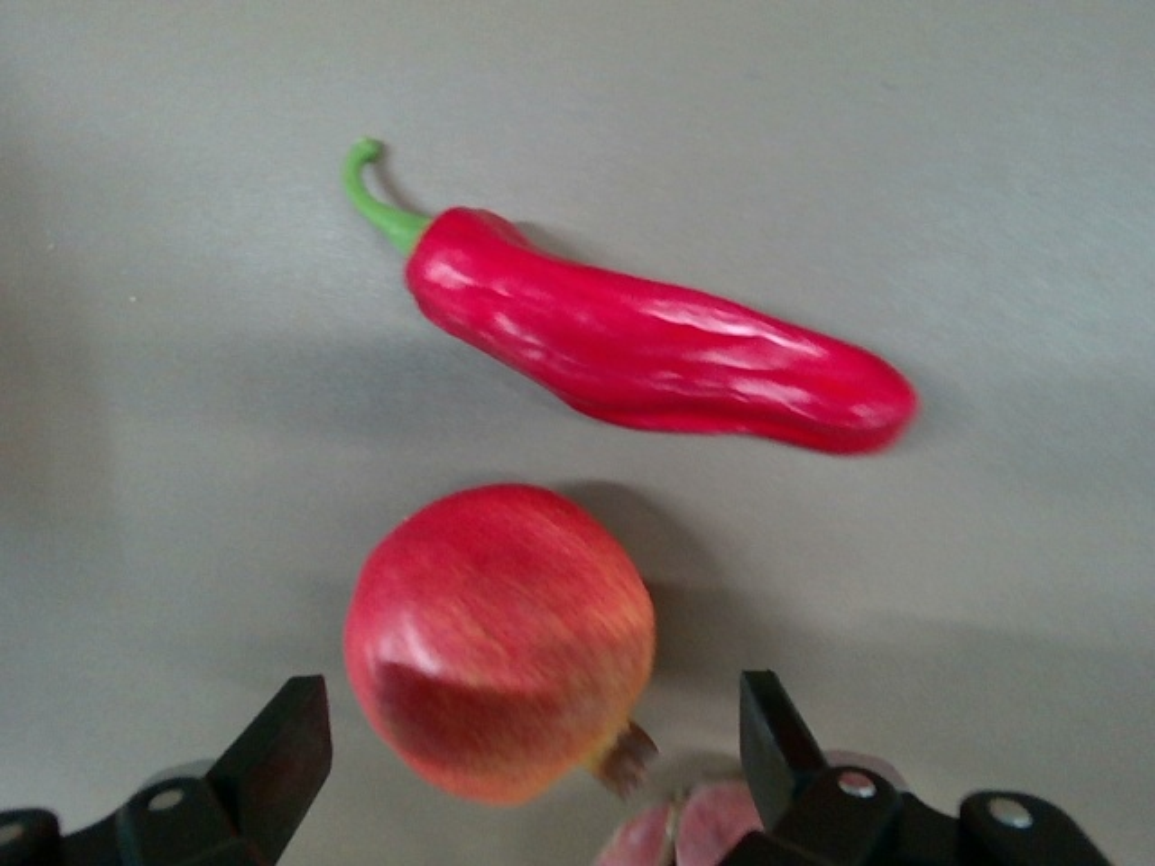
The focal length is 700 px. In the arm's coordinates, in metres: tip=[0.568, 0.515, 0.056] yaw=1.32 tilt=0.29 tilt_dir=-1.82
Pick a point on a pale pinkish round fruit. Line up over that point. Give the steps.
Pale pinkish round fruit: at (695, 821)
Spot straight below the gripper: (535, 690)
Error right in the picture ~ 0.034 m
Error up in the picture ~ -0.047 m
Picture right, in the arm's axes = (cos(yaw), sin(yaw)) = (cos(1.32), sin(1.32)) = (0.248, 0.969)
Picture up, in the arm's axes = (-sin(yaw), cos(yaw)) = (-0.969, 0.248)
Move = error right * picture right + error up * picture up = 0.034 * (0.248, 0.969) + (-0.047) * (-0.969, 0.248) = (0.054, 0.021) m
New position = tip + move = (0.568, 0.515) + (0.054, 0.021) = (0.622, 0.536) m
Distance to move = sqrt(0.054**2 + 0.021**2) = 0.058 m
Already lined up (within 0.02 m)? 0.058 >= 0.02, so no
